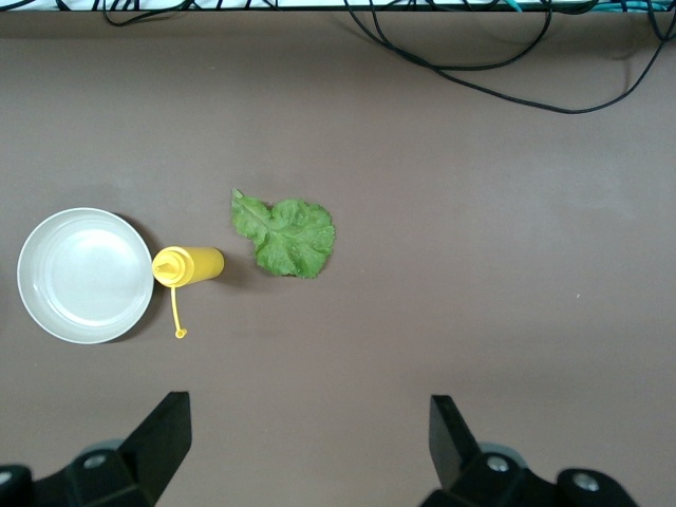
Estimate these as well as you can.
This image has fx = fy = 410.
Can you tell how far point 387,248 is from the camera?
It's roughly 61.0 centimeters from the lens.
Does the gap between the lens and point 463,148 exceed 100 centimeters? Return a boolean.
False
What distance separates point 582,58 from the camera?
I'd say 60.2 centimeters.
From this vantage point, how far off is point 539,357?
I'd estimate 61.2 centimeters.
